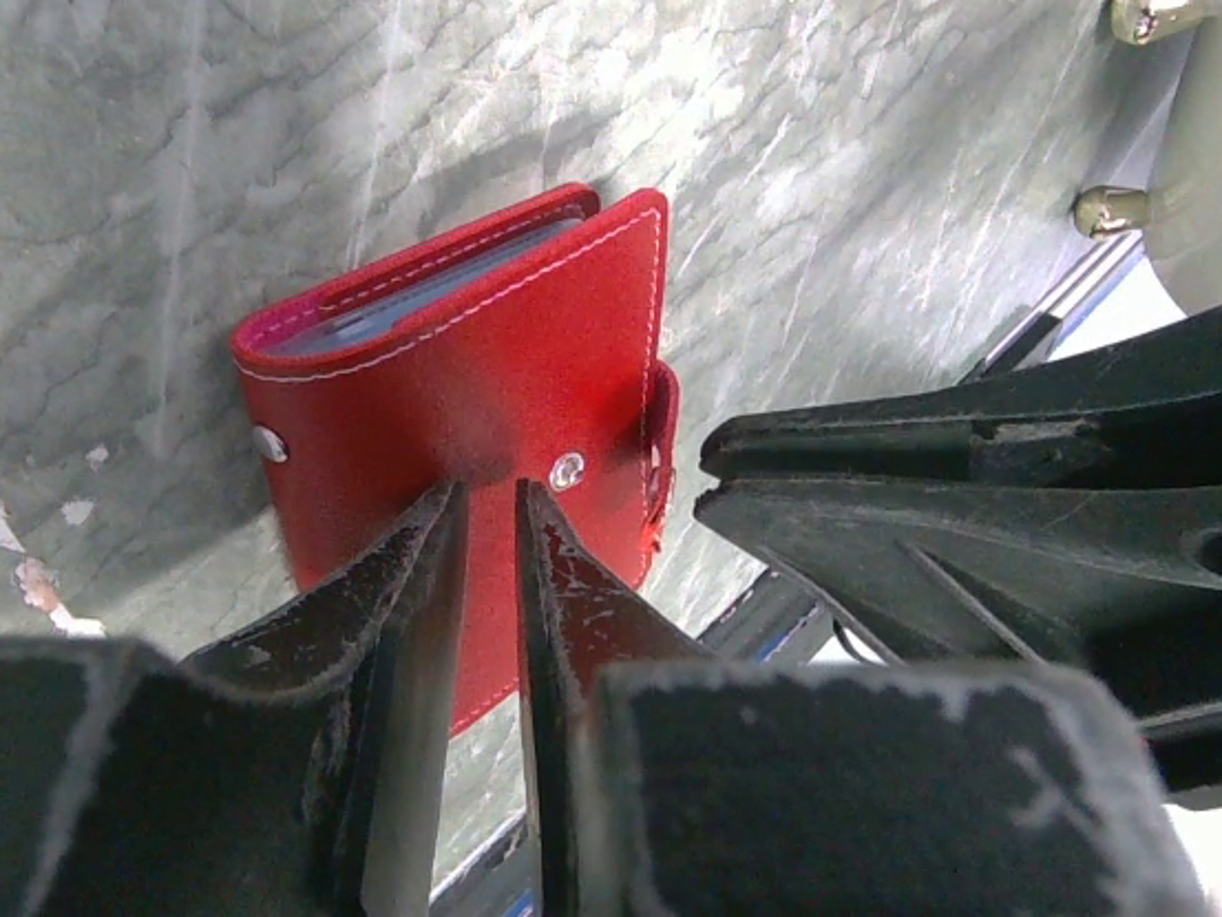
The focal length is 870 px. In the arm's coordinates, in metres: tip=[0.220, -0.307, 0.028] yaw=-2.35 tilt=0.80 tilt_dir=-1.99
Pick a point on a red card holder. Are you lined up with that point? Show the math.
Red card holder: at (527, 374)
Going straight down, the gripper lands at: (437, 436)
Error right in the picture ≈ 0.006 m
Error up in the picture ≈ 0.021 m
Picture right, in the arm's axes = (cos(yaw), sin(yaw)) = (cos(-2.35), sin(-2.35)) = (-0.703, -0.711)
Picture up, in the arm's axes = (-sin(yaw), cos(yaw)) = (0.711, -0.703)
Move = error right × picture right + error up × picture up = 0.006 × (-0.703, -0.711) + 0.021 × (0.711, -0.703) = (0.011, -0.019) m
Target = tip + move = (0.220, -0.307) + (0.011, -0.019) = (0.231, -0.326) m
Distance to move = √(0.011² + (-0.019)²) = 0.022 m
Lined up (within 0.02 m)? 0.022 ≥ 0.02, so no
